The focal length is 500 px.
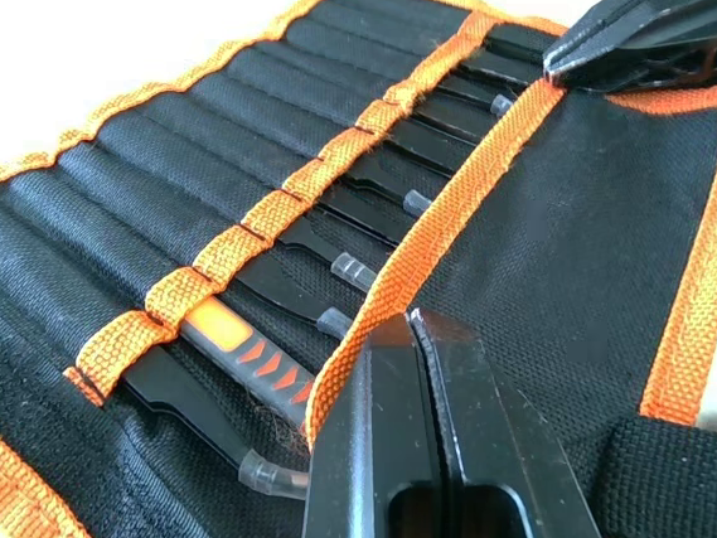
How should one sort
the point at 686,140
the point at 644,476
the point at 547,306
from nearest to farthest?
the point at 644,476 < the point at 547,306 < the point at 686,140

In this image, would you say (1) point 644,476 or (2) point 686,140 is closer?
(1) point 644,476

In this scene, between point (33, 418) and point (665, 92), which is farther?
point (665, 92)

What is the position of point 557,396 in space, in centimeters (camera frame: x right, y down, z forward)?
(3.9, 2.5, 9.6)

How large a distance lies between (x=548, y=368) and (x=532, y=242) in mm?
33

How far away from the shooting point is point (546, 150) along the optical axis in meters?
0.14

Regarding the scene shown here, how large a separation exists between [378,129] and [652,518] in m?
0.12

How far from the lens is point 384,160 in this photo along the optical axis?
0.14m

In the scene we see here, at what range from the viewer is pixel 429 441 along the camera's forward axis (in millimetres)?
60

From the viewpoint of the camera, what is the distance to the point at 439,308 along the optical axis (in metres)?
0.11

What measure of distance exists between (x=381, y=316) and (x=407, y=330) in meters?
0.02

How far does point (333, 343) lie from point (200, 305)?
0.098ft

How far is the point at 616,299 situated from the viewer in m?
0.11

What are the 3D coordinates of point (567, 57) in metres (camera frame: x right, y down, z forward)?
(0.064, -0.065, 0.152)

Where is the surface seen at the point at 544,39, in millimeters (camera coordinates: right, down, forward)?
(65, -80, 172)

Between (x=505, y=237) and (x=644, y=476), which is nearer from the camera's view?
(x=644, y=476)

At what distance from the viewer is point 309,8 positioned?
204 millimetres

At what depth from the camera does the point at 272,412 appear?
96mm

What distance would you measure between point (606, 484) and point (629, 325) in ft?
0.12

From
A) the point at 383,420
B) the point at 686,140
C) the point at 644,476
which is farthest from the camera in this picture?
the point at 686,140

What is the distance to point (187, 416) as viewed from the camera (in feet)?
0.31

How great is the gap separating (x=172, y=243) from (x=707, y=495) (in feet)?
0.39

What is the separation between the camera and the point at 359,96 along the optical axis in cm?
15.8
